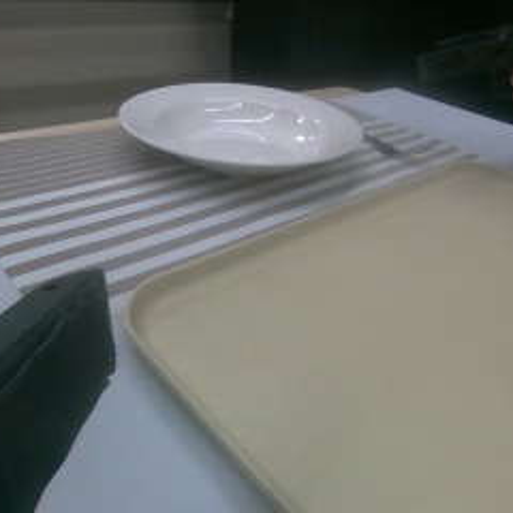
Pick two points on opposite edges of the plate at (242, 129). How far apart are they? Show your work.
True size ≈ 20.3 cm
Opposite edges: (127, 129), (360, 129)
Size in pixels = 360 − 127 = 233 px
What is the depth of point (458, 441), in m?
0.194
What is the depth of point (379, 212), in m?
0.356
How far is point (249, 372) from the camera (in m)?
0.212
